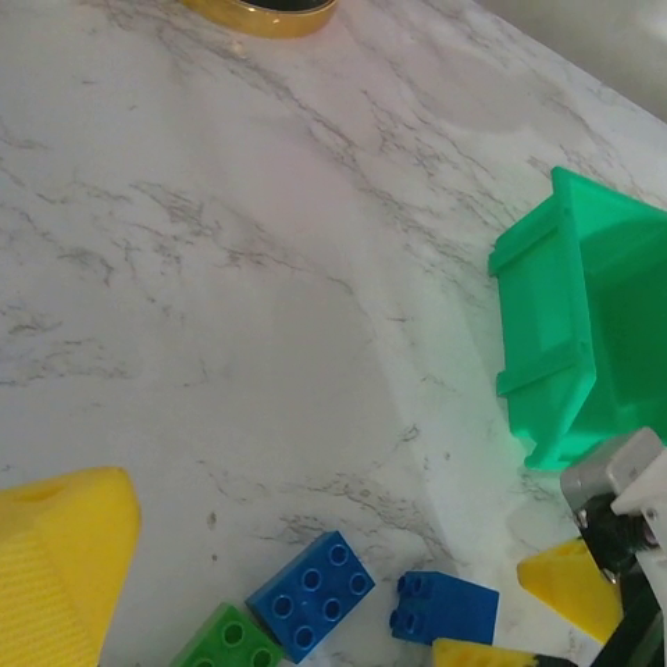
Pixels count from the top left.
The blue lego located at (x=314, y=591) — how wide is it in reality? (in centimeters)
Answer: 4.6
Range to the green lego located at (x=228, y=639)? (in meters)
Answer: 0.218
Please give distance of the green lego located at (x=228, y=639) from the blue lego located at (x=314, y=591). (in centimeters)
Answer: 3.9
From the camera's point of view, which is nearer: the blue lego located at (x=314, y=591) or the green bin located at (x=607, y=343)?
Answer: blue lego
